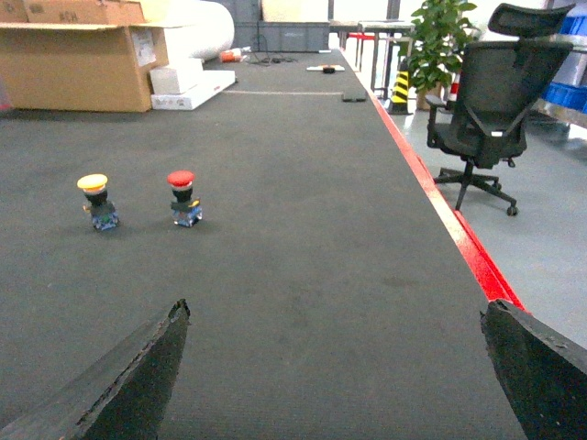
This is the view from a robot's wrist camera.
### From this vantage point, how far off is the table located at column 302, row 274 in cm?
46.8 cm

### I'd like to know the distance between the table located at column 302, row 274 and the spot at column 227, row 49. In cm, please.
240.2 cm

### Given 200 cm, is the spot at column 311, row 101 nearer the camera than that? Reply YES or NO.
YES

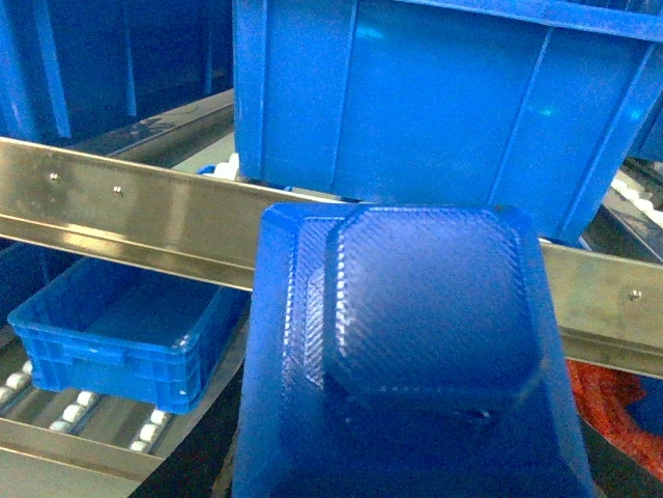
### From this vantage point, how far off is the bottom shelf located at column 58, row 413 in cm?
74.2 cm

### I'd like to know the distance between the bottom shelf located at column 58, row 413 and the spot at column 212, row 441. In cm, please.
86.2 cm

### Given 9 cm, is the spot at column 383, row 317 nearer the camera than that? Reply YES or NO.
YES

